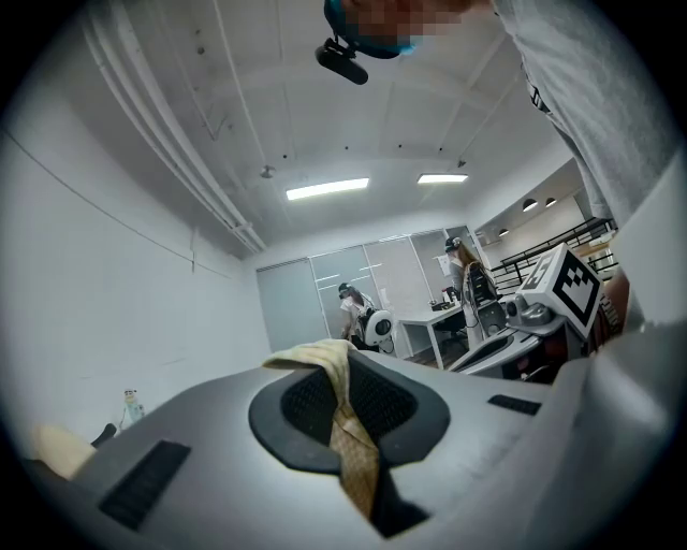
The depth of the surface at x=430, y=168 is 3.01 metres.
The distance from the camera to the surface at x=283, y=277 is 3.00 metres.
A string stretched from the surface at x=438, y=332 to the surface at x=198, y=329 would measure 3.74 metres.
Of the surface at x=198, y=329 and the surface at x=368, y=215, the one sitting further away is the surface at x=368, y=215.
